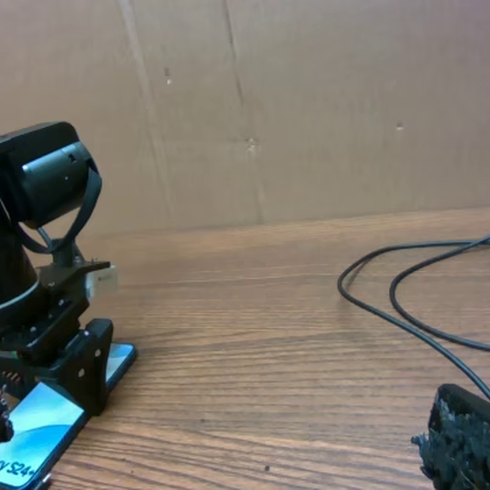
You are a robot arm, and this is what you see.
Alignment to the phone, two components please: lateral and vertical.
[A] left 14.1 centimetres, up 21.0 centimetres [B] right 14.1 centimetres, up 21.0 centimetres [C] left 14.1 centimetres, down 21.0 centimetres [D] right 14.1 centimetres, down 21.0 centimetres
[C]
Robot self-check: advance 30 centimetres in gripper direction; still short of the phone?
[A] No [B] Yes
[A]
